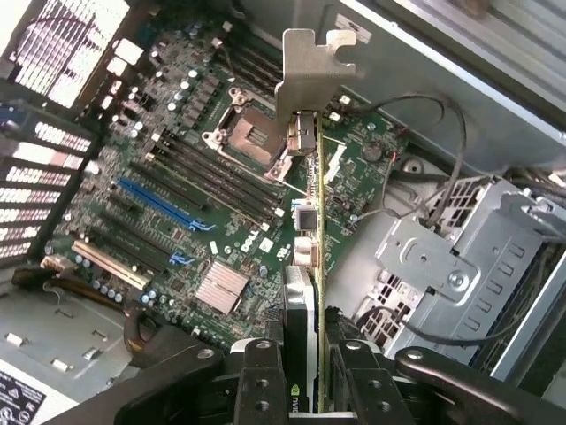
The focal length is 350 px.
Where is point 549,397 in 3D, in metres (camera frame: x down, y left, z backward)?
(0.128, -0.189, -0.244)

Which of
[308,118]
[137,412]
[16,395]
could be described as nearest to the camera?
[137,412]

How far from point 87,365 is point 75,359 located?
0.010 meters

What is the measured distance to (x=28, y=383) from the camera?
233 mm

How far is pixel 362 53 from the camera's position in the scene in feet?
0.966

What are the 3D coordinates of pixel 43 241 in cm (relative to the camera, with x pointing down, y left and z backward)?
(2.6, 25.7, -37.2)

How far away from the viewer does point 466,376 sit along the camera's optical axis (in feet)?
0.294

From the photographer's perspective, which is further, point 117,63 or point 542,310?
point 117,63

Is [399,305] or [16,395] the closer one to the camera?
[16,395]

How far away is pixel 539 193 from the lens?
285 millimetres

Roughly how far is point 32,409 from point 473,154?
0.426m

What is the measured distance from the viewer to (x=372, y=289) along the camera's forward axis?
0.398m

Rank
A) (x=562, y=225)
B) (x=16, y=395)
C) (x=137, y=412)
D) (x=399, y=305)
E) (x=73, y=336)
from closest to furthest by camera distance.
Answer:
(x=137, y=412) → (x=16, y=395) → (x=562, y=225) → (x=73, y=336) → (x=399, y=305)

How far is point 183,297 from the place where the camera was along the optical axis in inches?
14.89

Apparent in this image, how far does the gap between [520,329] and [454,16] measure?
0.358 metres

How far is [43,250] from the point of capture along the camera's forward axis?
1.222ft

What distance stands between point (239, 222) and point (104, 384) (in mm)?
190

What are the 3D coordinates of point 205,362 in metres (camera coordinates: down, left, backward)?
(0.040, 0.021, -0.096)

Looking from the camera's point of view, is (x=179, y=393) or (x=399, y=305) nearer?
(x=179, y=393)

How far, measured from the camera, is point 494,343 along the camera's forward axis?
0.989 ft

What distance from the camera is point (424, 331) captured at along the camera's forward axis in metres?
0.303

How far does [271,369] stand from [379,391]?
0.028m

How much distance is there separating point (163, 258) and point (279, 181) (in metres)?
0.151
